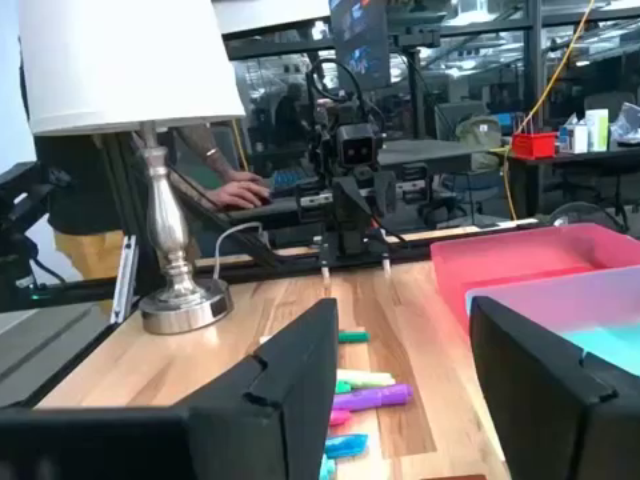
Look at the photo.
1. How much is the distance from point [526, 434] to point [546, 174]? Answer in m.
Around 4.052 metres
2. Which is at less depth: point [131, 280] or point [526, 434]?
Point [526, 434]
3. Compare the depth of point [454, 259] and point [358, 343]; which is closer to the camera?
Point [358, 343]
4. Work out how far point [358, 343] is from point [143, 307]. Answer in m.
Around 0.323 metres
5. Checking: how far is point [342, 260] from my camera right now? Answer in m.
Around 0.763 metres
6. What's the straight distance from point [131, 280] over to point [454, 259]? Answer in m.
Around 0.507 metres
